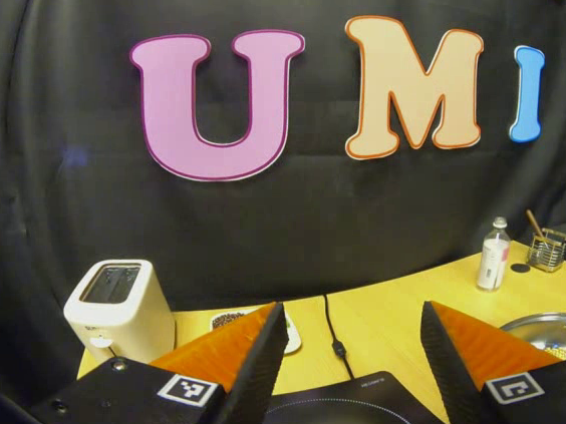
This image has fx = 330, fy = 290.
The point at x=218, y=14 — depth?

It's roughly 43.6 cm from the lens.

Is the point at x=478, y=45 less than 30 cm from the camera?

no

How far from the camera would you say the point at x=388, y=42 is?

47.3 cm, roughly.

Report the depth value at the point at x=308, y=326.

It's roughly 56.9 cm from the lens.

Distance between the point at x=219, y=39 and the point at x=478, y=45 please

The distance is about 52.4 cm.

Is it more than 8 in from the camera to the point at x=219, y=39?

yes

